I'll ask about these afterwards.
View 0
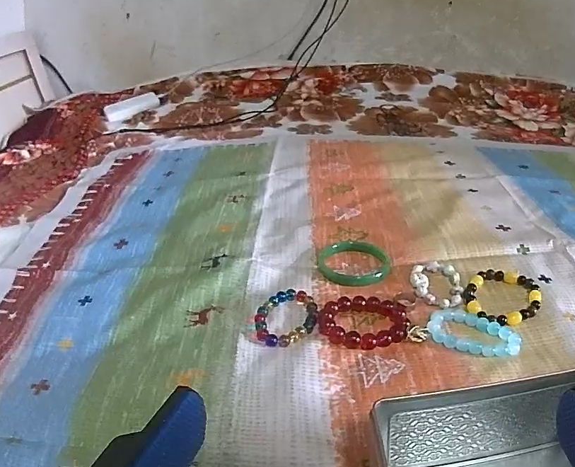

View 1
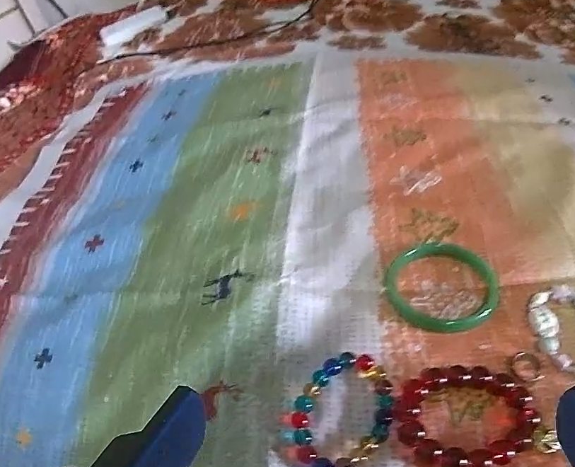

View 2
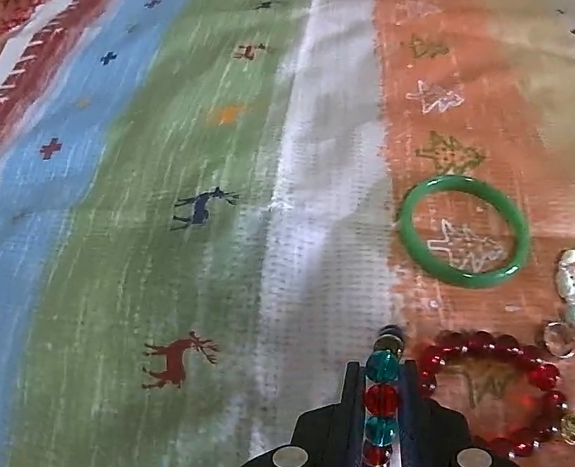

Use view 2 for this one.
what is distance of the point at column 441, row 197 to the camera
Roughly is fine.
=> The point at column 441, row 197 sits about 9 inches away.
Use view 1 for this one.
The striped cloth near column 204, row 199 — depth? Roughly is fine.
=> Approximately 15 inches.
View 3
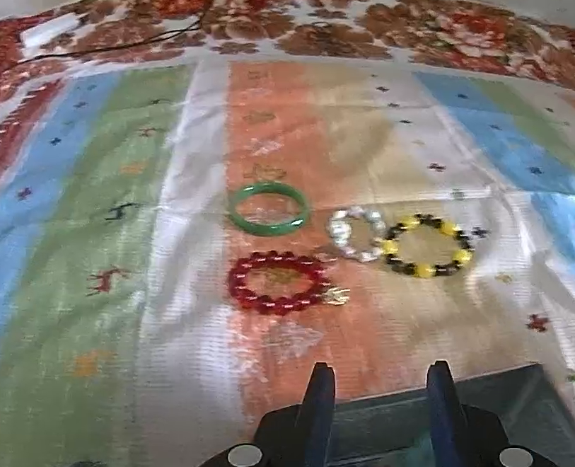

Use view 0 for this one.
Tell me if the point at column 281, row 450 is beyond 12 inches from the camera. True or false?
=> False.
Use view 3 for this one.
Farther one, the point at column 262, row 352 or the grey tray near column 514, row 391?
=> The more distant is the point at column 262, row 352.
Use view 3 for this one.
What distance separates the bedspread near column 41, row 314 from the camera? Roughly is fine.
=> Approximately 12 inches.
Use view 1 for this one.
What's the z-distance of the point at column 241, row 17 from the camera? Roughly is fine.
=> It's roughly 30 inches from the lens.
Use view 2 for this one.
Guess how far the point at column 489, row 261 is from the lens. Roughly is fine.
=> It's roughly 8 inches from the lens.
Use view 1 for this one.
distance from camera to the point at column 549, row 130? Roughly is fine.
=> The point at column 549, row 130 sits about 16 inches away.
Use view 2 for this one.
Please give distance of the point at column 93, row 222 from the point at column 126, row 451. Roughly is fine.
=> About 5 inches apart.
